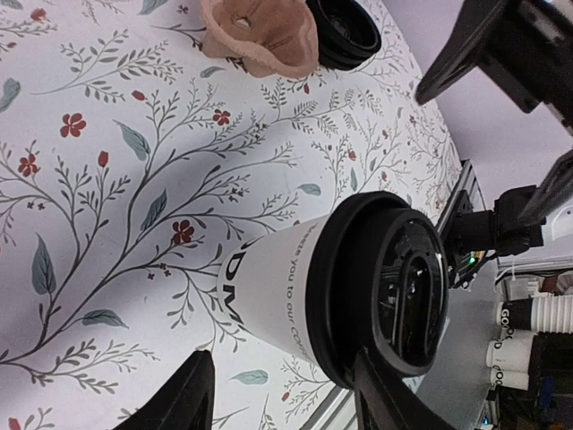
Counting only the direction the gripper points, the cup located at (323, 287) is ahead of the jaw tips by 16 millimeters.
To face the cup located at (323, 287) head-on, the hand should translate 13 millimeters right and 22 millimeters up.
